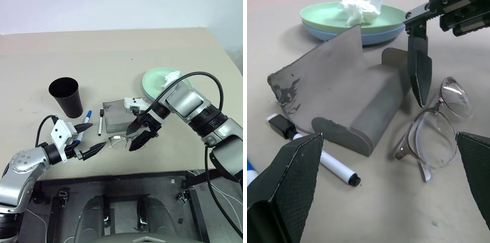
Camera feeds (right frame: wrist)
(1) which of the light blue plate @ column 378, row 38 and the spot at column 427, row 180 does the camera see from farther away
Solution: light blue plate @ column 378, row 38
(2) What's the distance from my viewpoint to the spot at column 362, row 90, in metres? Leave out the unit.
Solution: 0.220
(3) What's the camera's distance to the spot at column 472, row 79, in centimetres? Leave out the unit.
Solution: 23.6
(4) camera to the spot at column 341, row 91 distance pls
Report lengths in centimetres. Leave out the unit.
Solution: 21.8
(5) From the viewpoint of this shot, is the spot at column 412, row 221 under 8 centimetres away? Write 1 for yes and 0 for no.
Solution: 0
